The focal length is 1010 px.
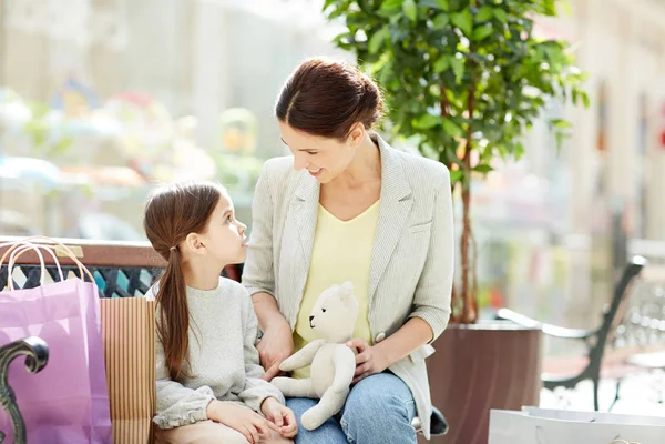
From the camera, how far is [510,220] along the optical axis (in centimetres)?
1227

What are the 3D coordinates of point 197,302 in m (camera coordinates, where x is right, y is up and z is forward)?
(-0.32, -0.19, 2.35)

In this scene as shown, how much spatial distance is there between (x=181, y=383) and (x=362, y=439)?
44 cm

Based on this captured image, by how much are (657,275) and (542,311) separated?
1.27 metres

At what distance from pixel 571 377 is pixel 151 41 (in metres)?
6.77

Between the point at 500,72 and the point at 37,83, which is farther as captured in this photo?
the point at 37,83

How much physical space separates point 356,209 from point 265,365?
48cm

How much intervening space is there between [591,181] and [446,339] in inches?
535

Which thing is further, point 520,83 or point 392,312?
point 520,83

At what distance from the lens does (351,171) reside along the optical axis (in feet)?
8.74

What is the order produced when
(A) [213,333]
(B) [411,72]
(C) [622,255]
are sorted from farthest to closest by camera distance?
(C) [622,255], (B) [411,72], (A) [213,333]

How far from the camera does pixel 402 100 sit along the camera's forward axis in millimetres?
3502

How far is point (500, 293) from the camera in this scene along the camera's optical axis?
10.2 m

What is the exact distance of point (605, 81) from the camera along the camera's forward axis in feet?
56.4

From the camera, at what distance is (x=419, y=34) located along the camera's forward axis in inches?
137

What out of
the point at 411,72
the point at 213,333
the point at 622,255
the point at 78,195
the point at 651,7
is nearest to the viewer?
the point at 213,333

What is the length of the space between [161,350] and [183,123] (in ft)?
21.9

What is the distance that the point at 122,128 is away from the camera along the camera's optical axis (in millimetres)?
8766

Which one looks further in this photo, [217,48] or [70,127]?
[217,48]

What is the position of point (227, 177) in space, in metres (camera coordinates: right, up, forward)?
(-0.86, 0.37, 8.25)

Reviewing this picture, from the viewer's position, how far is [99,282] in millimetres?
2699

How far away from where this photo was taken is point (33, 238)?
88.4 inches

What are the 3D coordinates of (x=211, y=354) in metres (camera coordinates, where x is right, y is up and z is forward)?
(-0.28, -0.30, 2.31)
